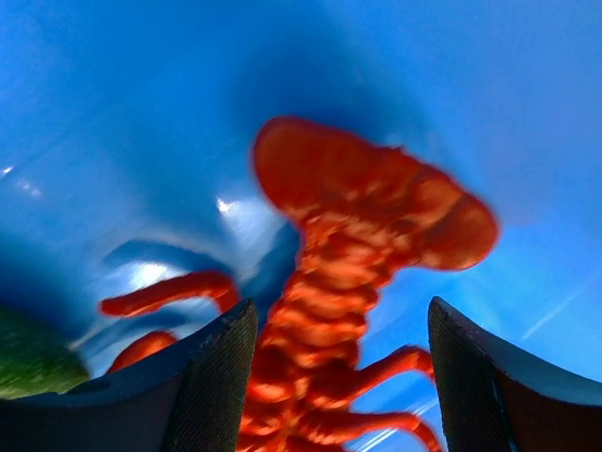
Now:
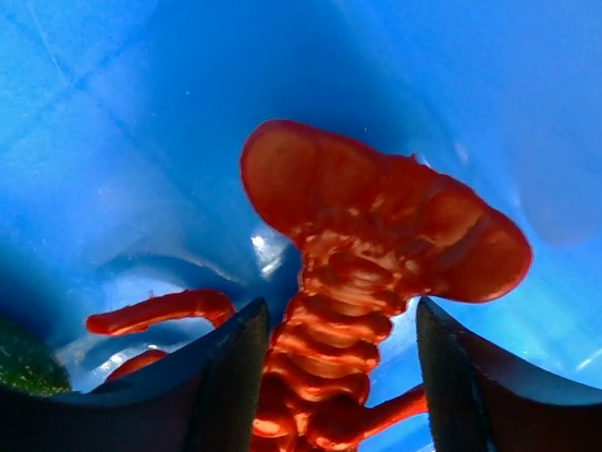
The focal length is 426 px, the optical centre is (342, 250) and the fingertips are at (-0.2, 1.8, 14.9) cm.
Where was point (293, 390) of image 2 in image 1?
[292, 359]
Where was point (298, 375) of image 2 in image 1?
[297, 344]
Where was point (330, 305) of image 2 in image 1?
[325, 280]
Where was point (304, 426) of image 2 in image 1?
[303, 390]
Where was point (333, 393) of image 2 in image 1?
[328, 359]
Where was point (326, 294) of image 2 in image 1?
[322, 270]
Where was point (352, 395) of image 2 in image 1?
[344, 360]
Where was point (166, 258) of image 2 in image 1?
[170, 244]
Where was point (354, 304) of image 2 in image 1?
[347, 278]
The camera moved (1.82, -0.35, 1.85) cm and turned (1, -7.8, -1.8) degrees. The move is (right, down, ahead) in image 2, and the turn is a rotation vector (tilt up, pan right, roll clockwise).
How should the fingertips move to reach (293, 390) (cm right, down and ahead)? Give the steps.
Same point in image 1: (292, 359)
Lens distortion: small
Without the rotation = (292, 359) rotated by (-1, 7.8, 1.8) degrees = (347, 365)
Shift in x = 347 - 293 = 54 px
Pixels from centre = 347 - 342 = 5 px
Depth = (focal length · move right - pixels from centre · move ahead) / shift = (426 · 1.82 - 5 · 1.85) / 54 = (775.32 - 9.25) / 54 = 766.07 / 54 = 14.2 cm
Right of the camera = (x - centre x) · depth / focal length = (293 - 342) · 14.2 / 426 = -1.6 cm
Down from the camera = (y - centre y) · depth / focal length = (390 - 250) · 14.2 / 426 = 4.7 cm
Offset = (right, down, depth) - fingertips = (-1.6, 4.7, 14.2) - (-0.2, 1.8, 14.9) = (-1.4, 2.9, -0.7) cm
Would the fingertips close on that exact spot? maybe
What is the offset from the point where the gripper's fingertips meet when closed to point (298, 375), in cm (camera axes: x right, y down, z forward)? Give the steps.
Same point in image 1: (297, 344)
Lens distortion: small
Without the rotation = (297, 344) rotated by (-1, 7.8, 1.8) degrees = (352, 351)
Shift in x = 352 - 298 = 54 px
Pixels from centre = 352 - 342 = 10 px
Depth = (focal length · move right - pixels from centre · move ahead) / shift = (426 · 1.82 - 10 · 1.85) / 54 = (775.32 - 18.5) / 54 = 756.82 / 54 = 14.0 cm
Right of the camera = (x - centre x) · depth / focal length = (298 - 342) · 14.0 / 426 = -1.4 cm
Down from the camera = (y - centre y) · depth / focal length = (375 - 250) · 14.0 / 426 = 4.1 cm
Offset = (right, down, depth) - fingertips = (-1.4, 4.1, 14.0) - (-0.2, 1.8, 14.9) = (-1.2, 2.3, -0.9) cm
Would the fingertips close on that exact spot? yes
